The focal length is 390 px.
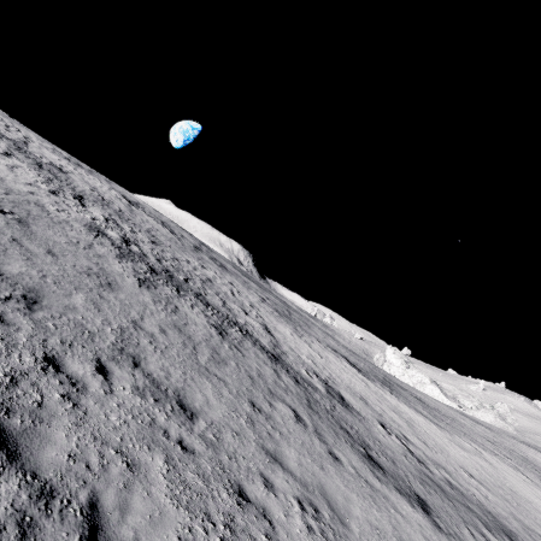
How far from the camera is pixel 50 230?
14.6 meters

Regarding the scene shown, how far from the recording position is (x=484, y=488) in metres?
19.5

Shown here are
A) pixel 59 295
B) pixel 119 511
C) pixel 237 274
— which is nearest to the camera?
pixel 119 511

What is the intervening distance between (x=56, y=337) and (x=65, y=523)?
423 centimetres

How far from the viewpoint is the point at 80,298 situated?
10868 mm

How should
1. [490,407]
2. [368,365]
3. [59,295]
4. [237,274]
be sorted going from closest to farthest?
[59,295] < [368,365] < [237,274] < [490,407]

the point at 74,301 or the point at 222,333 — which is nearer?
the point at 74,301

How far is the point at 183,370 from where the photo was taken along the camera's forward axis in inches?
426

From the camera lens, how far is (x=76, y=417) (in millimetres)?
6662

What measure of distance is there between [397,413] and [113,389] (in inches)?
820

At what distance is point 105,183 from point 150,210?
8096 millimetres

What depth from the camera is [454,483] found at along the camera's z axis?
56.4ft

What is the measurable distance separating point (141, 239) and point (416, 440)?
20.2 m

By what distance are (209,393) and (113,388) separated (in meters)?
2.99

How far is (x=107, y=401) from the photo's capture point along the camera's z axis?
7.55m

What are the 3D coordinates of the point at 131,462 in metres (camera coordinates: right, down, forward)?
(-2.11, 2.97, 6.53)

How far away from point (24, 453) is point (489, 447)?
3750cm

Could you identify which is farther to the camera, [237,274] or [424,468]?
[237,274]

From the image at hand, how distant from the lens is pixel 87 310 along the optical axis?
412 inches

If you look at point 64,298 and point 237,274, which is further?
point 237,274

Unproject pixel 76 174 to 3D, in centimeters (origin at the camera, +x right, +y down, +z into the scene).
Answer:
(-1822, -931, 3833)

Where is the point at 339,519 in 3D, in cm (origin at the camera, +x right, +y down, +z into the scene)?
(157, 547, 880)

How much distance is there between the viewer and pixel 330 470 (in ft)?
35.4
